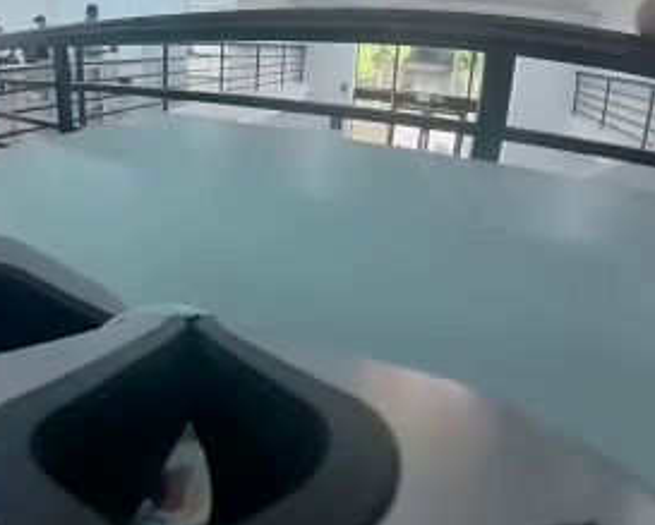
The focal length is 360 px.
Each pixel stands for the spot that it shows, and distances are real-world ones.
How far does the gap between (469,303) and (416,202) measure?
199 mm

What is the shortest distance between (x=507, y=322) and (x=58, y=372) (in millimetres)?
315

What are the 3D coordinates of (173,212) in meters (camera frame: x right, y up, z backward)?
(-0.168, 0.051, -0.379)

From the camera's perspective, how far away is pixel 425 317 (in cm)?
30.3

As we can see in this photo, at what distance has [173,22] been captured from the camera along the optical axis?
797mm

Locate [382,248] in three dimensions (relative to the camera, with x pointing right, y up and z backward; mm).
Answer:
(55, 13, -383)

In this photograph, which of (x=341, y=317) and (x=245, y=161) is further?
(x=245, y=161)

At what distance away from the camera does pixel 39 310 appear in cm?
11.9

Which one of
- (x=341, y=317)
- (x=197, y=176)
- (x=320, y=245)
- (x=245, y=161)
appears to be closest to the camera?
(x=341, y=317)

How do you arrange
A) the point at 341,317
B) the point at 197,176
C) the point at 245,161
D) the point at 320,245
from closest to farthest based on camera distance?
the point at 341,317 → the point at 320,245 → the point at 197,176 → the point at 245,161

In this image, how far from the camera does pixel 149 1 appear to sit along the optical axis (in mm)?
4309

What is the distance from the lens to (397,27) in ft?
2.25

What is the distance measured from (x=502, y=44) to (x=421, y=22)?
17.3 centimetres

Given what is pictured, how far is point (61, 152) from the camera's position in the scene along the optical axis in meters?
0.48

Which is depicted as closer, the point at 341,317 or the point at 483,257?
the point at 341,317

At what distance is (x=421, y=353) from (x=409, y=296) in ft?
0.21

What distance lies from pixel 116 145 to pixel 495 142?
0.77 meters

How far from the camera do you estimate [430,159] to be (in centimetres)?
65.9

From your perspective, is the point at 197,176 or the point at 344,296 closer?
the point at 344,296

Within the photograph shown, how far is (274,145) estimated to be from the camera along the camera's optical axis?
65.6cm

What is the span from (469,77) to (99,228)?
24.603 feet

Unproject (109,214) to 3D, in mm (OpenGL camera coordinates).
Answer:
(-236, 42, -349)

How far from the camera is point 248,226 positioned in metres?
0.38
